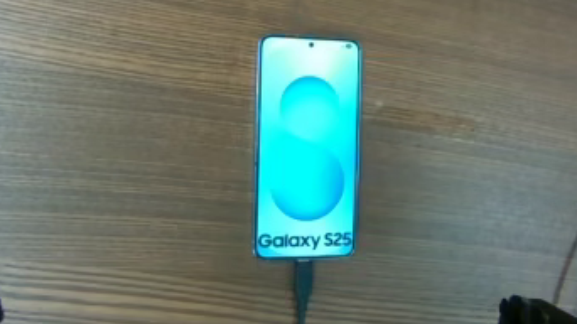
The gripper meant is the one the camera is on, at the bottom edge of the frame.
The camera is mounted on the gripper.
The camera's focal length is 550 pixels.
Determine the axial distance between the fingertips and the phone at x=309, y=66.
Answer:
About 26.8 cm.
Which way is the phone, left or right of the gripper jaws?
Answer:
Right.
